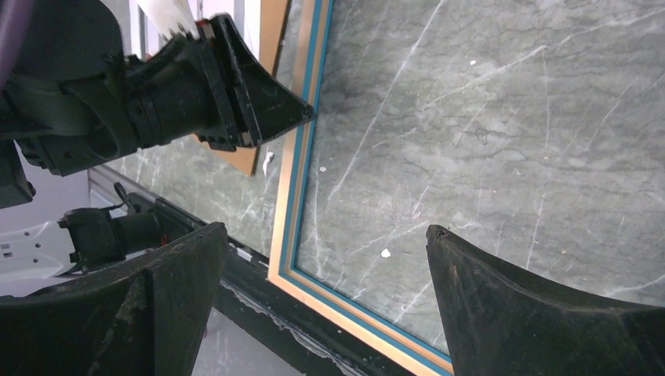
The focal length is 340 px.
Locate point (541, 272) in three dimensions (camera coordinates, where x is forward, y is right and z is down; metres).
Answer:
(0.250, 0.150, 0.064)

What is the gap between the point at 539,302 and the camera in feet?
0.214

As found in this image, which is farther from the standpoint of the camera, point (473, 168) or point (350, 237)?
point (350, 237)

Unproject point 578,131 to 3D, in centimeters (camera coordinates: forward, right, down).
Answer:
(22.4, 16.0, -3.6)

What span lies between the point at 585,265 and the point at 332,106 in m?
0.246

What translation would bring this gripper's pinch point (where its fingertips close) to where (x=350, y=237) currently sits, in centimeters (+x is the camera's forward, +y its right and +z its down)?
(19.9, 1.8, 3.4)

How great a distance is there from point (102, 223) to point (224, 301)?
0.209 metres

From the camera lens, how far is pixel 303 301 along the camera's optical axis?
37.7 centimetres

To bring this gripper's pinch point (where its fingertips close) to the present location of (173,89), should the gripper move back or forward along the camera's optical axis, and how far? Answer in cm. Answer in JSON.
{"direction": "forward", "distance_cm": 8.9}

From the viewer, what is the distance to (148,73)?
0.766 ft

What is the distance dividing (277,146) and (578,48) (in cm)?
28.6

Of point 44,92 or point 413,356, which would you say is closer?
point 44,92

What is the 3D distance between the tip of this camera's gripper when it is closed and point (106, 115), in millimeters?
143

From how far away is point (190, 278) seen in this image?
11.2 cm

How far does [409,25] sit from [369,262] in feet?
0.717

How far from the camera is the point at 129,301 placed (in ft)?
0.262

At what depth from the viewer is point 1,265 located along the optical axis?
0.385 meters

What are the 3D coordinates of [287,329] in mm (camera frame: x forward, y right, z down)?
(420, -64, 177)

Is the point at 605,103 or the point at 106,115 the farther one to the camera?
the point at 605,103

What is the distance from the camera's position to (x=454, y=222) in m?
0.283

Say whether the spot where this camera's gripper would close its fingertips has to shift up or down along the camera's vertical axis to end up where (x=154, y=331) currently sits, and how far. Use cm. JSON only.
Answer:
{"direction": "down", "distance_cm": 2.1}

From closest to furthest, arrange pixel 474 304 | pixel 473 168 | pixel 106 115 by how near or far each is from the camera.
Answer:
pixel 474 304, pixel 106 115, pixel 473 168

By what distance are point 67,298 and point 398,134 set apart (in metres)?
0.267

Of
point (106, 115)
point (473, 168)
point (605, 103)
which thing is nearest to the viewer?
point (106, 115)

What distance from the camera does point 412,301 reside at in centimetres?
31.8

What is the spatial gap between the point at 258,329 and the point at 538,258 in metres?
0.358

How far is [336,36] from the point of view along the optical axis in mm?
323
